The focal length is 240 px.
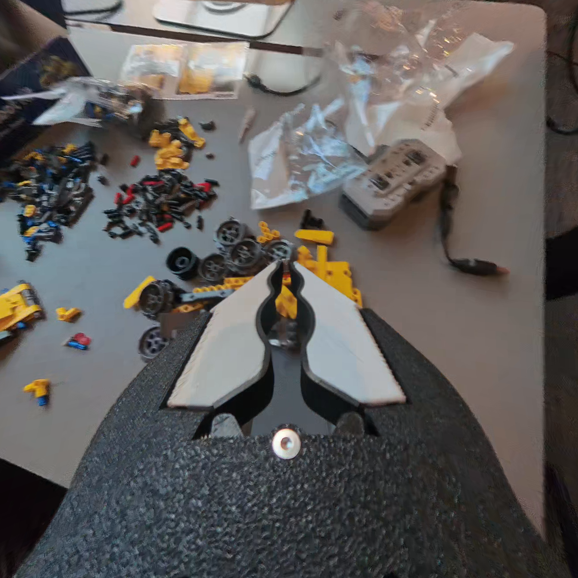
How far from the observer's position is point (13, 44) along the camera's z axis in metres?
0.411

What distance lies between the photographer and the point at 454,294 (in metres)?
0.235

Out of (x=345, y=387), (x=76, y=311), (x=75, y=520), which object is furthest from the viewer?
(x=76, y=311)

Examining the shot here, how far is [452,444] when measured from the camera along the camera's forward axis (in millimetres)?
56

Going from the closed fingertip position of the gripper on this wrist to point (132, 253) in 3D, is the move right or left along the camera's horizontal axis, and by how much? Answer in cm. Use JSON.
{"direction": "left", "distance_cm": 17.6}

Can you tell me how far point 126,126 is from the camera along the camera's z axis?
313mm

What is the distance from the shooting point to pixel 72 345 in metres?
0.237

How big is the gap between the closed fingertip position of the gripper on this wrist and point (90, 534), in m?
0.129

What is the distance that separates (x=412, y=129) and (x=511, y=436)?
0.284m

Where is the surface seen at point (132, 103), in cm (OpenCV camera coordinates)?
(-19.8, -23.6, 30.8)

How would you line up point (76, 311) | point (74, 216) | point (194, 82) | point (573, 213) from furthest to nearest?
point (573, 213) > point (194, 82) > point (74, 216) > point (76, 311)

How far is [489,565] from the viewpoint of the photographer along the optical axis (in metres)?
0.037

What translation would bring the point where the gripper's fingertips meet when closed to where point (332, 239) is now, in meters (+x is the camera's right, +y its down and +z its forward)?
(0.047, -0.039, 0.110)

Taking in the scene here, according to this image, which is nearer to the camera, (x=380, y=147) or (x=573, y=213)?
(x=380, y=147)

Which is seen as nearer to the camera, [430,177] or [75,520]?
[75,520]

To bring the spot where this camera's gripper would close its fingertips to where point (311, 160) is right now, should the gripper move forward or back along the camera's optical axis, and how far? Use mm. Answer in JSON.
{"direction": "forward", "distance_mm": 115}

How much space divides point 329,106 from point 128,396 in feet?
1.025

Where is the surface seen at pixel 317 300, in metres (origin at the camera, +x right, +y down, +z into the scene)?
(0.012, 0.005, 0.103)

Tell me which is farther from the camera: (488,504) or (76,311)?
(76,311)

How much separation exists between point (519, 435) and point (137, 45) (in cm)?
70.5

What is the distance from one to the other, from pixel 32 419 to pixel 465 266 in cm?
42.7

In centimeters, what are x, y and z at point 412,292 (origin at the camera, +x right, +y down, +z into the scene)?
(12.1, 0.3, 23.8)

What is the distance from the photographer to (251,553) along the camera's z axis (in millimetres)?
38

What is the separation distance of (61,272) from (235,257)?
20.2 centimetres

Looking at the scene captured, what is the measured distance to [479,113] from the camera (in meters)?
0.305

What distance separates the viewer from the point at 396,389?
0.067 metres

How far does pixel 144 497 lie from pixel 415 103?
307mm
